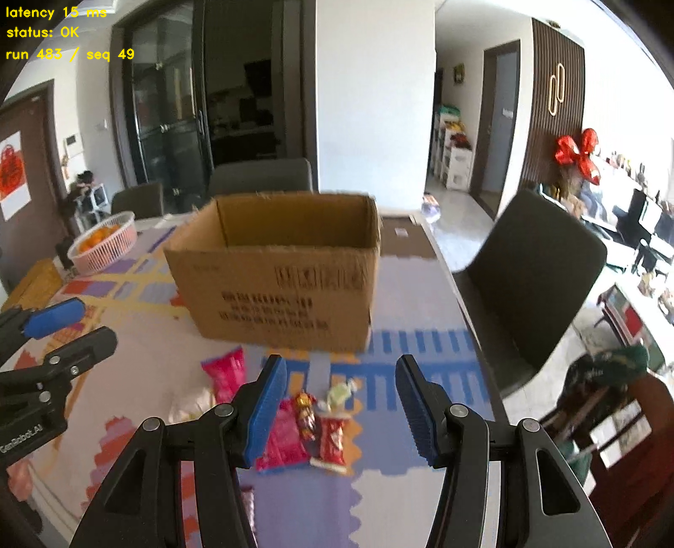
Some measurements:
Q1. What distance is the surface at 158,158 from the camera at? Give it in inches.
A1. Roughly 53.9 in

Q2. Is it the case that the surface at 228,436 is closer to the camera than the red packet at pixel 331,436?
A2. Yes

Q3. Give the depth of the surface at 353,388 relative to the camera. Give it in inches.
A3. Roughly 10.8 in

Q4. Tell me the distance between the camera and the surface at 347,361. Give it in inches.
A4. Roughly 12.2 in

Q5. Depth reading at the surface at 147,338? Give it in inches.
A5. Roughly 12.7 in

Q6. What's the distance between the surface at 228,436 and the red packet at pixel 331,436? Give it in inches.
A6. Roughly 7.1 in

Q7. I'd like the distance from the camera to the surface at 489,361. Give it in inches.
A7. Roughly 22.1 in

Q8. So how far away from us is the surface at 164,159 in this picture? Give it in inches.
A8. Roughly 54.4 in

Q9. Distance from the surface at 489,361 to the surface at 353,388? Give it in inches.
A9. Roughly 18.2 in

